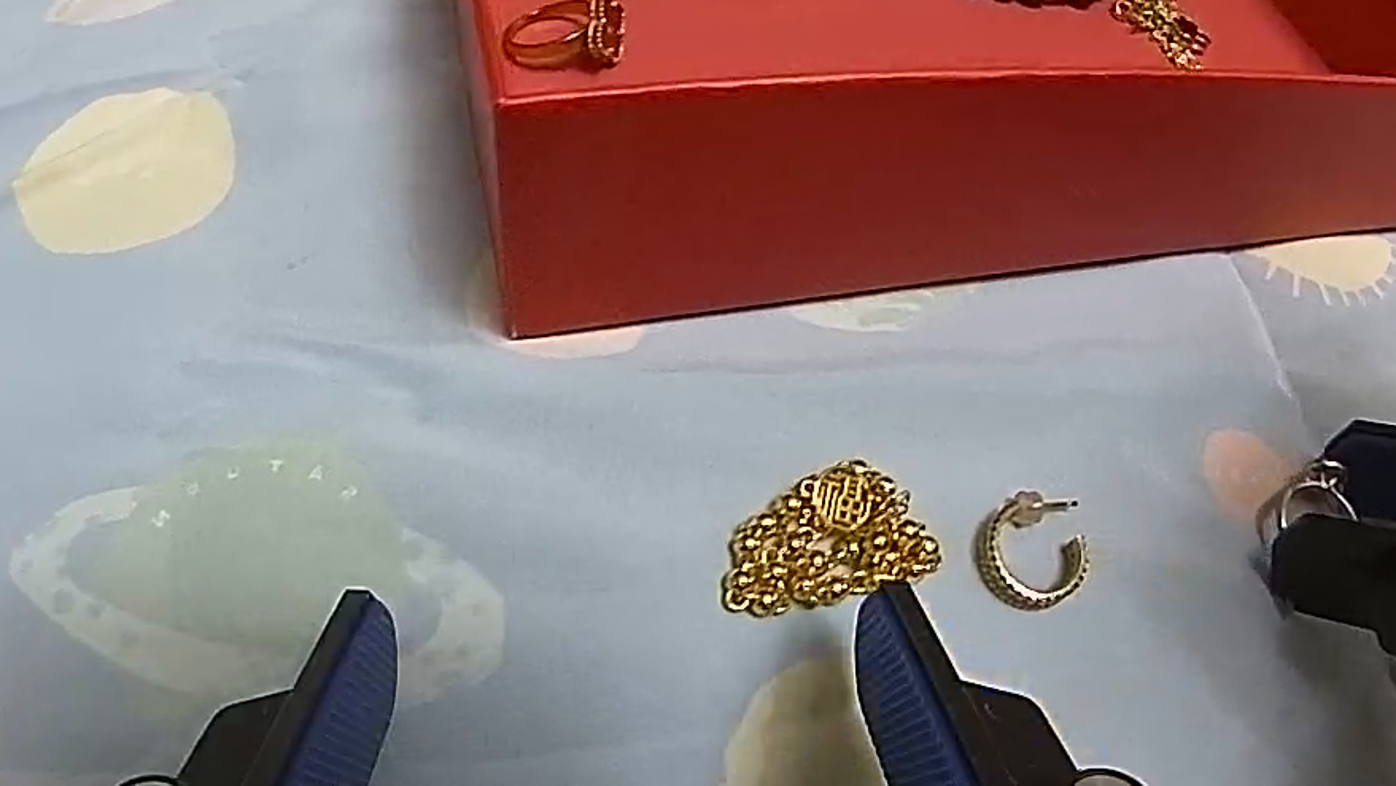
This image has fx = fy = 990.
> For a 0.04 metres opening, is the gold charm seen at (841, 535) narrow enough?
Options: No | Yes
Yes
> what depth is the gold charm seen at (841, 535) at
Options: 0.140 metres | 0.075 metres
0.140 metres
